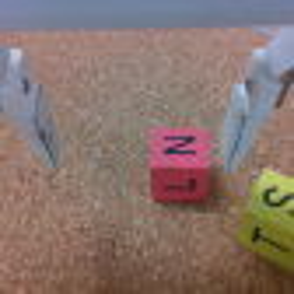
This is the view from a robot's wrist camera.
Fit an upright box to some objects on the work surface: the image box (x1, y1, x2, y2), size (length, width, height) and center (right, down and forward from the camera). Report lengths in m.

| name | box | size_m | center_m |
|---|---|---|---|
| red letter block | [150, 130, 210, 200] | [0.036, 0.031, 0.035] | [0.021, 0.013, 0.234] |

